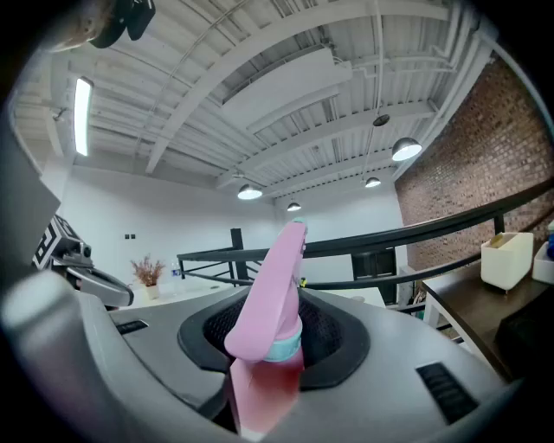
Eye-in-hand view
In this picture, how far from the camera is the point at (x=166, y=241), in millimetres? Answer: roughly 2503 millimetres
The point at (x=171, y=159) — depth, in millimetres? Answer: roughly 2395 millimetres
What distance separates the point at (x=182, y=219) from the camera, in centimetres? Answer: roughly 286.9 centimetres
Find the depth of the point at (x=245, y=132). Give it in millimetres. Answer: roughly 2261 millimetres
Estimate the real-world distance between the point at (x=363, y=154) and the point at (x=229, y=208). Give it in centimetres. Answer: roughly 467.8 centimetres
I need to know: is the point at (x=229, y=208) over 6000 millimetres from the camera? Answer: nope
